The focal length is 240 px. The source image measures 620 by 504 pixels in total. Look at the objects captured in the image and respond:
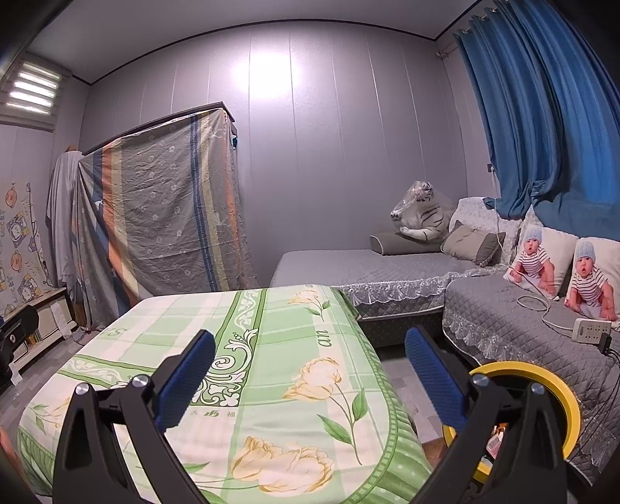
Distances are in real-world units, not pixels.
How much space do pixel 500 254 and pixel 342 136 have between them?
5.268 feet

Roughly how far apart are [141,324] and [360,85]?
2.439m

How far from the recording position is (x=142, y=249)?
1428mm

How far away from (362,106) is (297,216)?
1223 mm

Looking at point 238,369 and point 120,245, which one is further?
point 120,245

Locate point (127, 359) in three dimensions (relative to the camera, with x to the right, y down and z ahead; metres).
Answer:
(-0.399, 0.209, 0.376)

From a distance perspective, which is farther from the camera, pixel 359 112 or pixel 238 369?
pixel 359 112

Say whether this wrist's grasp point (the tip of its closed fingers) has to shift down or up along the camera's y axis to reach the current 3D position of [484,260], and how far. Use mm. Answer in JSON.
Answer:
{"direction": "up", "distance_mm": 57}

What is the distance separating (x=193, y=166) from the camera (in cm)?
135.4

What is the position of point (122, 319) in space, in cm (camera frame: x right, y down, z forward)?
(-58.4, 17.4, 55.7)

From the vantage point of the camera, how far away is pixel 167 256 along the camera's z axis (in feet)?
4.782

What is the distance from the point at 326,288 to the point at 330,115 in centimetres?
176.0

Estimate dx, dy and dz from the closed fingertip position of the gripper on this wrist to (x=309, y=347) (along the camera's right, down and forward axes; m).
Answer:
(-0.003, 0.122, 0.304)

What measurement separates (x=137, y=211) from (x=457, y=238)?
244.2cm

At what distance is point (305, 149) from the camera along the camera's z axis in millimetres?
1892

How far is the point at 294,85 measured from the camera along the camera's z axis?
5.699ft

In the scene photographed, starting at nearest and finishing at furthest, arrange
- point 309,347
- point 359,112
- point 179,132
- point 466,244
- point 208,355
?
1. point 208,355
2. point 309,347
3. point 179,132
4. point 466,244
5. point 359,112

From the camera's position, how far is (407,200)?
1.773 metres

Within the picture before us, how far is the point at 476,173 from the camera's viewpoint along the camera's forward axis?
6.105 ft

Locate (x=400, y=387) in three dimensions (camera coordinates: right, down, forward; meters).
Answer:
(0.433, 0.594, 0.970)

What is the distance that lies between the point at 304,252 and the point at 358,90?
1641mm

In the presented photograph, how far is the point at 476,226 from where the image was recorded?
1.526 meters

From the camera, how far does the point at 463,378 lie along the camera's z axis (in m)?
0.067

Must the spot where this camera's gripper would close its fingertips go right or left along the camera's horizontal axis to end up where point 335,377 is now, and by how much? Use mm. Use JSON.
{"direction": "right", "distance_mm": 38}

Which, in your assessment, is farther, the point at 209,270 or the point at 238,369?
the point at 209,270

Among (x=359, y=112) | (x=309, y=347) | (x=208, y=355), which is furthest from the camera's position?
(x=359, y=112)

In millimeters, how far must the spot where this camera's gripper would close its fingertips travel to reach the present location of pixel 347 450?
191
